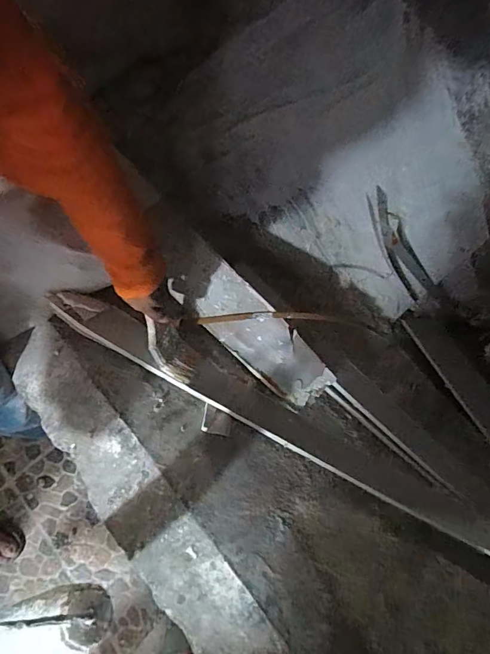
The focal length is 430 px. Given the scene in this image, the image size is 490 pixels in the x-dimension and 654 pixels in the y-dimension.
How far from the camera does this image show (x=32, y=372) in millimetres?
608

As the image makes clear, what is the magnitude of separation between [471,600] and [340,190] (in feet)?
2.584

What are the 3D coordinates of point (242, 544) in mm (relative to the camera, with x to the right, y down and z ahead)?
(-4, 286, 563)

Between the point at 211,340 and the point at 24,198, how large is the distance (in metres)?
0.345

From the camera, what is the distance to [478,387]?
1232mm

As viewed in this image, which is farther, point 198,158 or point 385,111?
point 385,111

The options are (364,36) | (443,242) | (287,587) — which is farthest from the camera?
(443,242)

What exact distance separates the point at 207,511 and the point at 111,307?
0.324 metres

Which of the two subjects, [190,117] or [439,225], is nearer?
[190,117]

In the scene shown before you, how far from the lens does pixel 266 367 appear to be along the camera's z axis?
72.5 cm

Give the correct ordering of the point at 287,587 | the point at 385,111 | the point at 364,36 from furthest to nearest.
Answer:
the point at 385,111 → the point at 364,36 → the point at 287,587

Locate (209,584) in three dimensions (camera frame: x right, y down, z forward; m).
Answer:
(-0.045, 0.325, 0.540)

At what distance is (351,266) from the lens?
1.012 meters

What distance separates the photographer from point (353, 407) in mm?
815

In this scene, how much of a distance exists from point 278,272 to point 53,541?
80.2 centimetres

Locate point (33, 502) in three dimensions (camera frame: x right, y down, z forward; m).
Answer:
(-0.498, 0.412, 1.005)

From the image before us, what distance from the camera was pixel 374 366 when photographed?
0.967 metres

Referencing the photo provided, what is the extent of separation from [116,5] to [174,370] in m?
0.553

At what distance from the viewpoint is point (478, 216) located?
115.0cm

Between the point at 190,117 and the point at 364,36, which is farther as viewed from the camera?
the point at 364,36

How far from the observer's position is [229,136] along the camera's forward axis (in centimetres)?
74.4

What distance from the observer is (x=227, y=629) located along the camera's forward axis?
1.734ft

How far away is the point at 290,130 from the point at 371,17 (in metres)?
0.260
